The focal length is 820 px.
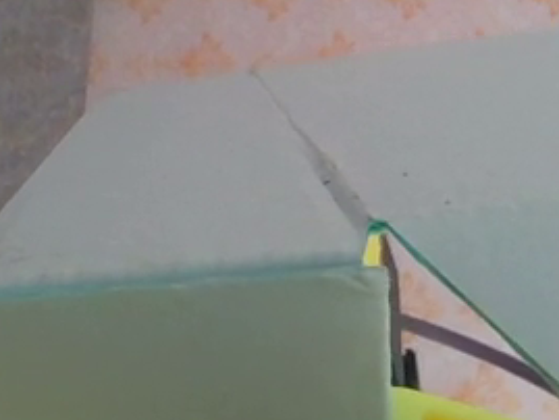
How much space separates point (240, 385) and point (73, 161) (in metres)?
0.050

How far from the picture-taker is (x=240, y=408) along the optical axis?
0.071m

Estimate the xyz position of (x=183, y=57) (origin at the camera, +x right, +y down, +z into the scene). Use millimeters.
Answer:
(-92, -146, 768)

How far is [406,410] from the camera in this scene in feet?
0.279

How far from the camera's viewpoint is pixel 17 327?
0.067 meters

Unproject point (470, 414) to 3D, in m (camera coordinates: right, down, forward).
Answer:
(0.018, 0.020, 0.084)

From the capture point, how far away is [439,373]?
0.701m

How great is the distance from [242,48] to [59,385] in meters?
0.713

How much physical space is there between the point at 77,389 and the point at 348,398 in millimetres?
23

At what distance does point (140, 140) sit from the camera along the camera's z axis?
0.118 meters

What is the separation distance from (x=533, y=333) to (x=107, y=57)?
743 mm

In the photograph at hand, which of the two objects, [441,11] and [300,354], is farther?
[441,11]

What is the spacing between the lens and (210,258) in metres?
0.069

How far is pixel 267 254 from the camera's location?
0.226 ft

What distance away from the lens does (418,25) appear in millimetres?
743

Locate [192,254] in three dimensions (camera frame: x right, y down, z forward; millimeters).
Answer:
(-7, 4, 69)

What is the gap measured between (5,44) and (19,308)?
1.718ft

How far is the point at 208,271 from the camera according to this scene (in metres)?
0.068
